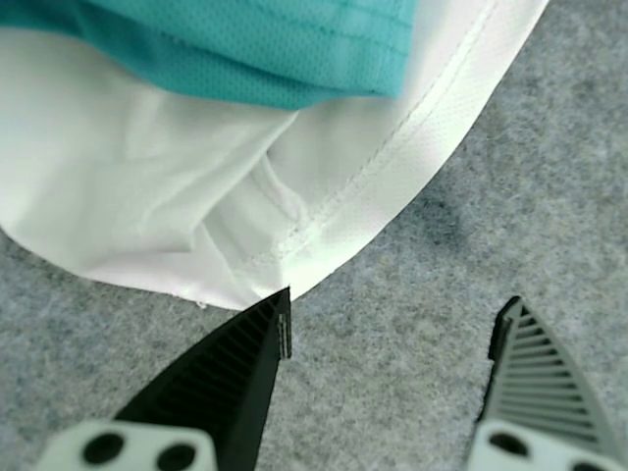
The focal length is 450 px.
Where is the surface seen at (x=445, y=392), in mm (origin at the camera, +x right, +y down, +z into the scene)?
(43, 49, 138)

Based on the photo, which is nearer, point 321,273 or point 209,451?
point 209,451

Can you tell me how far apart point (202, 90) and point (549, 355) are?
3.67 inches

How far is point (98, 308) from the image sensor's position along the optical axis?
11.9 cm

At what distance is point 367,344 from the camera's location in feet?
0.428

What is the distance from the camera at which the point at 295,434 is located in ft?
0.451

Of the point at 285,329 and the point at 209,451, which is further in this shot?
the point at 285,329

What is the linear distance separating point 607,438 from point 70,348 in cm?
12.4

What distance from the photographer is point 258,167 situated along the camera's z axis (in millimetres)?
111

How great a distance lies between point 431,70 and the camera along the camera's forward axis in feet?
0.360

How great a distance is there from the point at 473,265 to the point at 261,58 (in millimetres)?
80

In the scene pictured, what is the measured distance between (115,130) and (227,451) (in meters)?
0.072

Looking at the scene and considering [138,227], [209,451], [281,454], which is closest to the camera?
[209,451]

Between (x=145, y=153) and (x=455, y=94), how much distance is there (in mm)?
76

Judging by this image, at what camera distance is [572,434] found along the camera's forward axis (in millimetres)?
77

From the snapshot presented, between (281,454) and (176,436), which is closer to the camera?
(176,436)

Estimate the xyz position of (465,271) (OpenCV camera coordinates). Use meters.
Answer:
(0.045, 0.011, 0.126)

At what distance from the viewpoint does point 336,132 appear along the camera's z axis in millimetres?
113

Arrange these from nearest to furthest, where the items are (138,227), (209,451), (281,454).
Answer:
(209,451) < (138,227) < (281,454)

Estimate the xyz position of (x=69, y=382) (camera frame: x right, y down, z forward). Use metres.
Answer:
(-0.066, 0.042, 0.124)

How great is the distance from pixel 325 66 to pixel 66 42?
0.057 m

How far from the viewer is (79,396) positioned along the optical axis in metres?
0.126

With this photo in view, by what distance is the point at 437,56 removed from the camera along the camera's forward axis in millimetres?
109
